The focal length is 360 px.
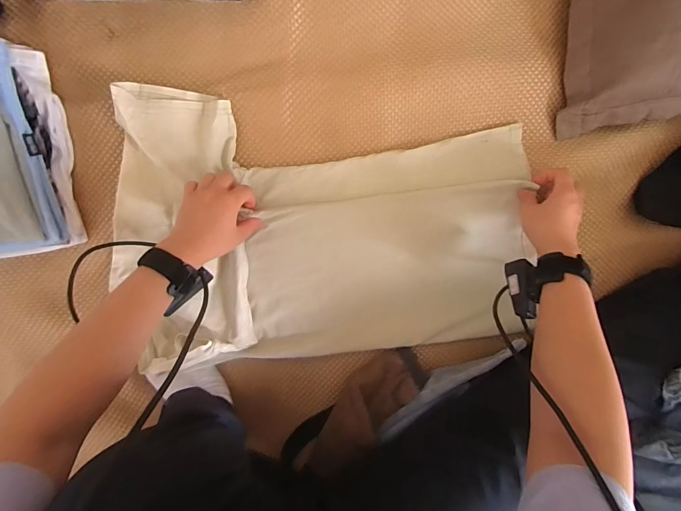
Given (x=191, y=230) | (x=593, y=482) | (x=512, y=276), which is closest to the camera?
(x=593, y=482)

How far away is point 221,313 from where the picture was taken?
48.4 cm

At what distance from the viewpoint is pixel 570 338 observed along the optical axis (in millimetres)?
325

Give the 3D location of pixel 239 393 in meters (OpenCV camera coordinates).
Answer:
(-0.154, 0.211, 0.558)

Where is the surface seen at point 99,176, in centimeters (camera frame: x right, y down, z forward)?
(-30.9, -10.1, 46.8)

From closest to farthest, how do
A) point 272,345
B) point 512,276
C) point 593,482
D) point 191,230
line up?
1. point 593,482
2. point 191,230
3. point 512,276
4. point 272,345

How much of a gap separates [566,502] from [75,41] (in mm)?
668

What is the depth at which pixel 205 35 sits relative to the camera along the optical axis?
45.5 cm

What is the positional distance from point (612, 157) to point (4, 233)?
0.774 m

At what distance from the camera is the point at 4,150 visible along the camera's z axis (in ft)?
1.273

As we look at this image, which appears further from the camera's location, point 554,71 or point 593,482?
point 554,71

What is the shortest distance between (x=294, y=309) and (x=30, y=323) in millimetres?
347

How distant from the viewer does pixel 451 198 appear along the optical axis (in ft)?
1.570

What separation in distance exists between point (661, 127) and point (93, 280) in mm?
770

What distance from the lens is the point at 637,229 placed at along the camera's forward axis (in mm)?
499

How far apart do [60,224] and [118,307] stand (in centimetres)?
19.3

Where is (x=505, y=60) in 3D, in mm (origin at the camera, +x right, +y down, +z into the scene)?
(211, -251, 468)

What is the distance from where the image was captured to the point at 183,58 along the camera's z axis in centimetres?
45.6

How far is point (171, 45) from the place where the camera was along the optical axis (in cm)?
45.4

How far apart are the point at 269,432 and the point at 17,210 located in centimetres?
43.8

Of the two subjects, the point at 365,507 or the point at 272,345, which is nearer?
the point at 365,507

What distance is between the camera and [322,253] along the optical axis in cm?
48.2

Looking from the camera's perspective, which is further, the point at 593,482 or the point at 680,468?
the point at 680,468
